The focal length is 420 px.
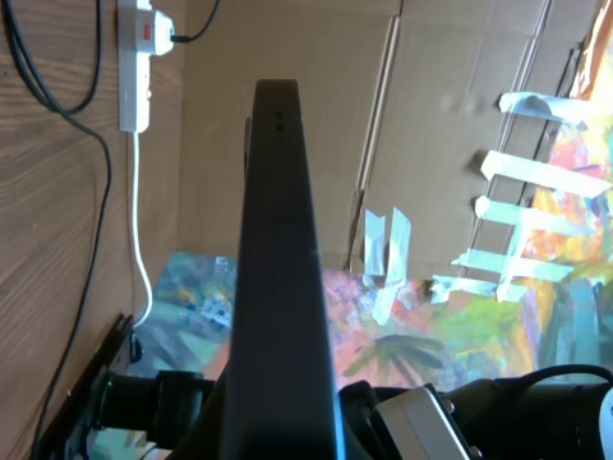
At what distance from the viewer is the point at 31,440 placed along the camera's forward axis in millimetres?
385

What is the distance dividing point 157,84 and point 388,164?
55.9 cm

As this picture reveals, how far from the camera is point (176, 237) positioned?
40.12 inches

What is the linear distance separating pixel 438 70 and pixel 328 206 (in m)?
0.391

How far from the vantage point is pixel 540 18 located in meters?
0.917

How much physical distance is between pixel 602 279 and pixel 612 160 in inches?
13.30

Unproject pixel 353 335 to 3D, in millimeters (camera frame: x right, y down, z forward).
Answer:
(131, 300, 1194)

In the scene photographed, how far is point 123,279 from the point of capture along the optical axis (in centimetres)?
62.5

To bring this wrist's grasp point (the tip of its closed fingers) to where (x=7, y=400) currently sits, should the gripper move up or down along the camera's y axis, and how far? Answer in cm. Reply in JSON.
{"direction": "down", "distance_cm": 11.2}

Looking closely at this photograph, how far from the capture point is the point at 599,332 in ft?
4.105

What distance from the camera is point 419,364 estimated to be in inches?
49.23

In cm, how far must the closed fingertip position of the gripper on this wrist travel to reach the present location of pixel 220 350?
114.5

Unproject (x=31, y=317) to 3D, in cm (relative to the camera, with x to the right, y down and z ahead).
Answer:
(-25.2, 8.0, 36.1)

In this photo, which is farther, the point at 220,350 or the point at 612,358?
the point at 612,358

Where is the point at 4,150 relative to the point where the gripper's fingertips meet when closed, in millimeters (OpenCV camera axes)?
(-221, -94, 202)

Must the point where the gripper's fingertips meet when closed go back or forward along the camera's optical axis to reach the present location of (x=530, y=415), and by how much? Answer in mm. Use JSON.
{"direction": "forward", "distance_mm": 134}

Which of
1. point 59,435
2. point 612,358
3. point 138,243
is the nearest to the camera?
point 59,435

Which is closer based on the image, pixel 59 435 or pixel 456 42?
pixel 59 435

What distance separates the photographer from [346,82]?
3.055ft

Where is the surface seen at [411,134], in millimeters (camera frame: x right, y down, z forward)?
(245, -223, 989)

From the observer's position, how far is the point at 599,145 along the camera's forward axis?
1035 millimetres

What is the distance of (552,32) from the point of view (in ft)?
3.048

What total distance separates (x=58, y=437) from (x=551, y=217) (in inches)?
45.09

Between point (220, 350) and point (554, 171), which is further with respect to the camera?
point (220, 350)

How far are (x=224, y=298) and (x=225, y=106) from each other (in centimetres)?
50.4

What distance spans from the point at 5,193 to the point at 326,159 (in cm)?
75.6

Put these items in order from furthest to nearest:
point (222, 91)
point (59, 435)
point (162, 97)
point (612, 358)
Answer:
point (612, 358) → point (222, 91) → point (162, 97) → point (59, 435)
